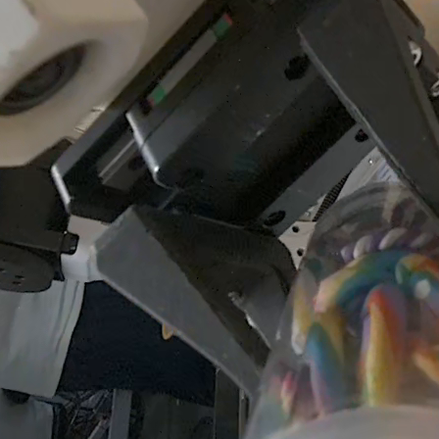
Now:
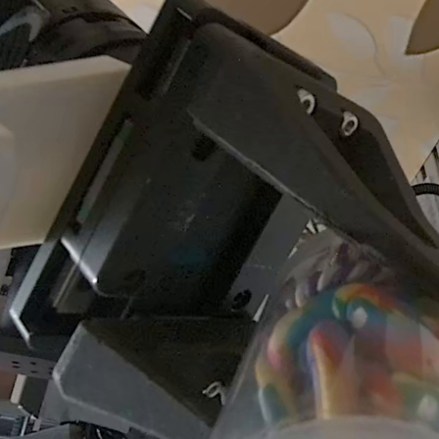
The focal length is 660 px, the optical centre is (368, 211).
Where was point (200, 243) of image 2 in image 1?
moved
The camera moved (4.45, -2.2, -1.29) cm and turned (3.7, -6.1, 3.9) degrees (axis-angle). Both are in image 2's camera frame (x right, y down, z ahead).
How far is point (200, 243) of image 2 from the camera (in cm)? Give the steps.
Match in image 1: it moved, so can't triangulate
Depth ≈ 18.7 cm
